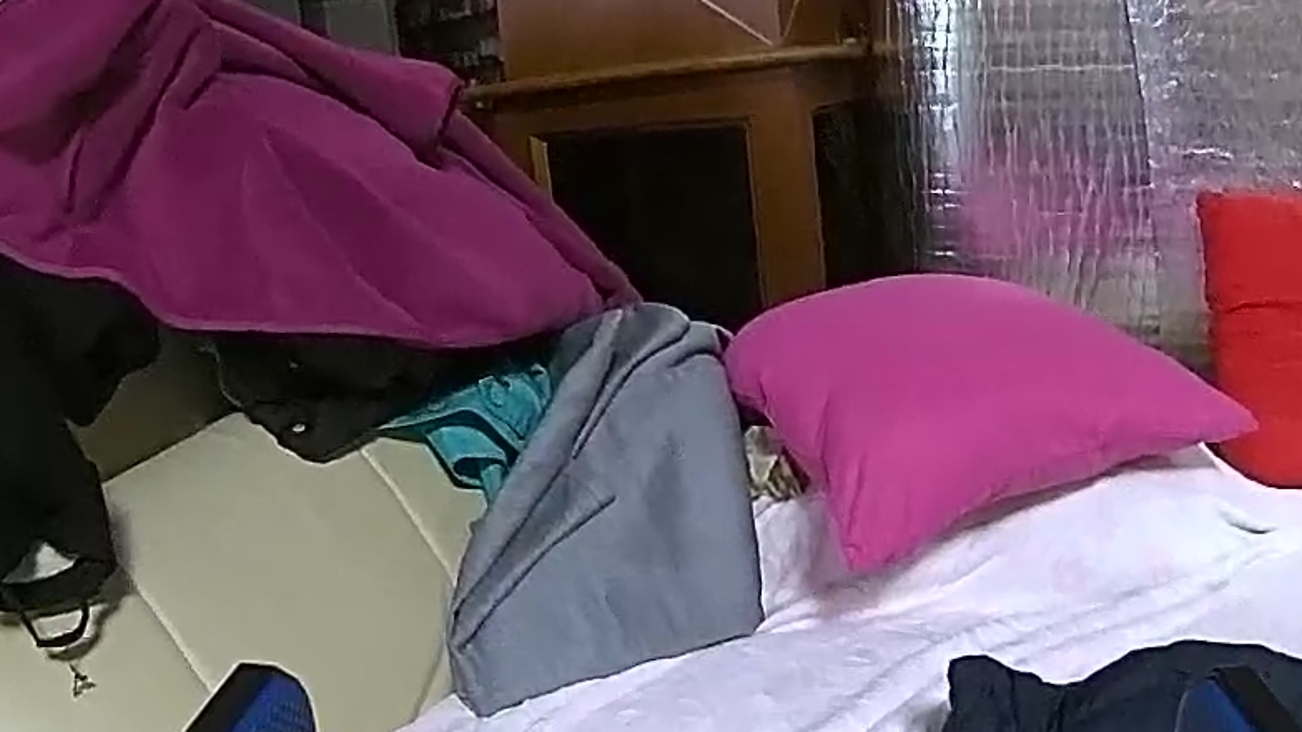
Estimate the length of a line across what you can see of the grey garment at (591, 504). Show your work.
Real size: about 23.5 cm
Edge pixels: (477, 525), (745, 478)
Apparent size = sqrt((745 - 477)^2 + (525 - 478)^2) = 272 px
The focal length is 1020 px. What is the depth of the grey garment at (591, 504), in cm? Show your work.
Depth = focal length * real size / apparent size = 1020 * 23.5 / 272 = 88.1 cm
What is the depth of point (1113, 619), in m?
0.752
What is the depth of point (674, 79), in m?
1.102
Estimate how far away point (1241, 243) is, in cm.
109.8
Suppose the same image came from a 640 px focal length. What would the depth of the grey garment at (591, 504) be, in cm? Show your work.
Depth = focal length * real size / apparent size = 640 * 23.5 / 272 = 55.3 cm
